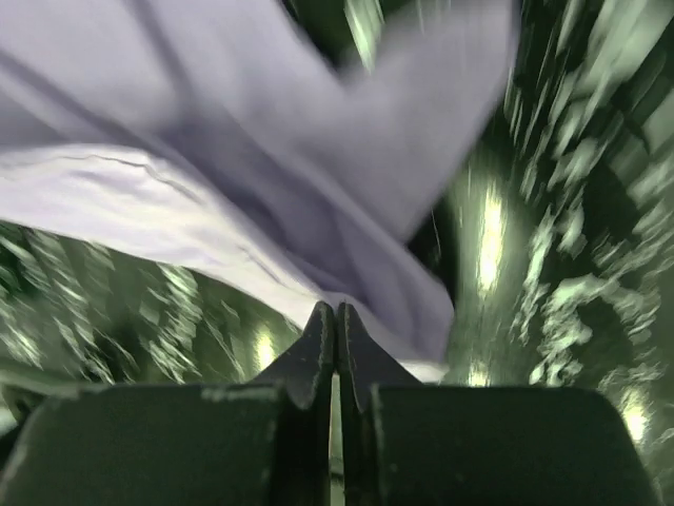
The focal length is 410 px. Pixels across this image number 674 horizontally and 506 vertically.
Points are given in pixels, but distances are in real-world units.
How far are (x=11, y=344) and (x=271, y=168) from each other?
1.646 ft

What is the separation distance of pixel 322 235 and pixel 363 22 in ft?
0.442

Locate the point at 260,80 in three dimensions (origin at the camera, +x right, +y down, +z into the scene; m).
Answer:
(-0.052, -0.115, 0.266)

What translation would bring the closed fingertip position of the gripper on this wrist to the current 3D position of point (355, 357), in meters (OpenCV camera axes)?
(0.005, 0.003, -0.056)

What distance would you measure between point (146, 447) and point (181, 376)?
0.449 metres

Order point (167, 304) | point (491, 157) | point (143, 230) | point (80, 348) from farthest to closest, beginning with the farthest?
1. point (80, 348)
2. point (167, 304)
3. point (143, 230)
4. point (491, 157)

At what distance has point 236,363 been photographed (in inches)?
15.57

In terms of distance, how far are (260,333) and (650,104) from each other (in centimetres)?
31.3

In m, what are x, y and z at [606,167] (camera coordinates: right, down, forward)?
(0.143, -0.049, 0.220)

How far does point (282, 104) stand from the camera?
26.8 cm

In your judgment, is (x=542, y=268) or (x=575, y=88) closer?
(x=575, y=88)

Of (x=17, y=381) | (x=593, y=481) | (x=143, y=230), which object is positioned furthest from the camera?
(x=17, y=381)

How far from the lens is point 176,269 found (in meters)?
0.370

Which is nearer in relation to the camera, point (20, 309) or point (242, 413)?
point (242, 413)

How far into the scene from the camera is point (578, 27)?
0.658 ft

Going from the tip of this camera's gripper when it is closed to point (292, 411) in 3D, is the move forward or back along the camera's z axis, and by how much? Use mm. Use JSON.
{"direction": "back", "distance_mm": 107}

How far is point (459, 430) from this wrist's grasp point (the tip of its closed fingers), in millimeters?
118

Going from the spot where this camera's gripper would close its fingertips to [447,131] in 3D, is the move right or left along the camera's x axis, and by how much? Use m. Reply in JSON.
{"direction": "right", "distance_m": 0.064}

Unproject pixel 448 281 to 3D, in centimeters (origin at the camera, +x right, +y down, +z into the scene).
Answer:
(7.3, 1.7, 28.1)

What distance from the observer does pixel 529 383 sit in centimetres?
29.1

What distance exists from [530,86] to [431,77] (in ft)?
0.174

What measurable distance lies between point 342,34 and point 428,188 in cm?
10.4

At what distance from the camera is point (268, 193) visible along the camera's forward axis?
0.296m

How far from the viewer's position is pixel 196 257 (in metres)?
0.321

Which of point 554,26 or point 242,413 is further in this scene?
point 554,26

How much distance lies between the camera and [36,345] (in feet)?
1.712

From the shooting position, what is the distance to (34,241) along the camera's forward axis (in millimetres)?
433
